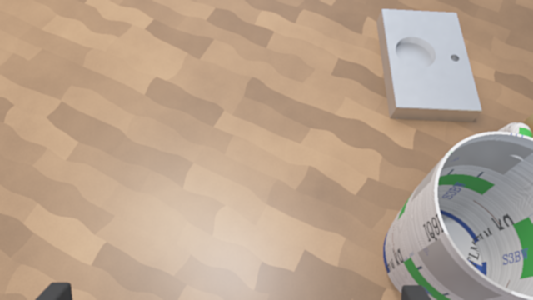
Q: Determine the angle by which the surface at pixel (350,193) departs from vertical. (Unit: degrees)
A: 90
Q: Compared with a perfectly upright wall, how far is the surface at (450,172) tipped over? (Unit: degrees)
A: 3
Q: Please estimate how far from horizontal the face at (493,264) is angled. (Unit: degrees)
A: 83
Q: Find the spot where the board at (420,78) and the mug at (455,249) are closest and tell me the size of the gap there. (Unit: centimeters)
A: 5
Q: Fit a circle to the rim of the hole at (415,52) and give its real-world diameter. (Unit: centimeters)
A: 3
